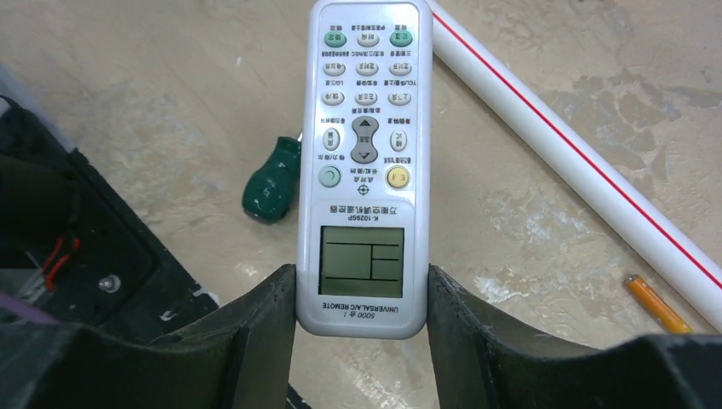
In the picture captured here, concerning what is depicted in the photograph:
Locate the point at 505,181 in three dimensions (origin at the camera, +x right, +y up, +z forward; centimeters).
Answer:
(9.3, 1.9, 25.1)

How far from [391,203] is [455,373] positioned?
0.060m

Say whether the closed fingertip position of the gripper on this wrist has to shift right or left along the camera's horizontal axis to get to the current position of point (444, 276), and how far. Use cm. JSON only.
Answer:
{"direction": "right", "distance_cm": 2.8}

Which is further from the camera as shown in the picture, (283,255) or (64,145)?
(64,145)

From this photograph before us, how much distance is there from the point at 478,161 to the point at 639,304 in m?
0.134

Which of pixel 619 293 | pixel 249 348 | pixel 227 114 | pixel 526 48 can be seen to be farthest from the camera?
pixel 227 114

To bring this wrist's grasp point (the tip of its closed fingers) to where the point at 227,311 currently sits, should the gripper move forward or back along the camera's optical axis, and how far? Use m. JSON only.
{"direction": "back", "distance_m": 0.054}

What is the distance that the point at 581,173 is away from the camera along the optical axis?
0.736 ft

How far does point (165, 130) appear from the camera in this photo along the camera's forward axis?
0.292 m

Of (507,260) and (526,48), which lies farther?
(526,48)

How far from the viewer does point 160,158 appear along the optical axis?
0.949ft

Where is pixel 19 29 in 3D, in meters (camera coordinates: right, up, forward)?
(-0.313, 0.161, 0.329)

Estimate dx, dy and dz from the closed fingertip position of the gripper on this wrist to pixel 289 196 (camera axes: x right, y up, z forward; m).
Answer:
(-0.050, 0.035, 0.100)

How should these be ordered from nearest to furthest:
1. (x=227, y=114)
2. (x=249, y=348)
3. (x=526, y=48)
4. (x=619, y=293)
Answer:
(x=249, y=348) → (x=619, y=293) → (x=526, y=48) → (x=227, y=114)

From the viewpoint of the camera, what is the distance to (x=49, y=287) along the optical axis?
27.8cm

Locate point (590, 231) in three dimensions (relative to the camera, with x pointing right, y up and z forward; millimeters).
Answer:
(145, -14, 239)

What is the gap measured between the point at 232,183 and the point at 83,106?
0.510 ft

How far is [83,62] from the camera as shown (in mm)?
314

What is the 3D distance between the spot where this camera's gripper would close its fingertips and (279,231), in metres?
0.134

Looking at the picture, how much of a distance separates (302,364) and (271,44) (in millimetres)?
241

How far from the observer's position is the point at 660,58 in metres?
0.250

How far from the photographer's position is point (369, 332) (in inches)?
5.18

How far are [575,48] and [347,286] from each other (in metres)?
0.244

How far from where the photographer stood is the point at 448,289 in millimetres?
113

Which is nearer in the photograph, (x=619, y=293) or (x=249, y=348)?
(x=249, y=348)

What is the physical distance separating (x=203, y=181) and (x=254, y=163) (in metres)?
0.043

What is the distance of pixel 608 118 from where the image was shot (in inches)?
9.79
